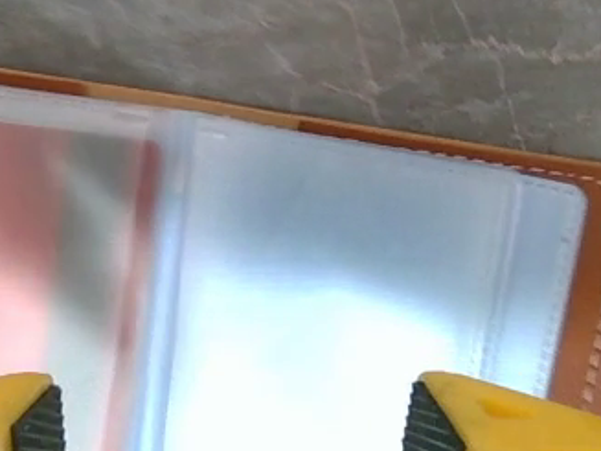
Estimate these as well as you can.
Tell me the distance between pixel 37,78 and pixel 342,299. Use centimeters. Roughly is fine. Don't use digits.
seven centimetres
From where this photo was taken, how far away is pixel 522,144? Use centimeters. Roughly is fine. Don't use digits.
twelve centimetres
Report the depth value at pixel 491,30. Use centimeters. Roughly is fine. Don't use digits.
twelve centimetres
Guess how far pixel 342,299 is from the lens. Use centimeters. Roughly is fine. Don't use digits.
thirteen centimetres
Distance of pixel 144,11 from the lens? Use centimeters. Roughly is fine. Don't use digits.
thirteen centimetres
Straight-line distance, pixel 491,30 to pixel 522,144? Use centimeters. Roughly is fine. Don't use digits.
two centimetres
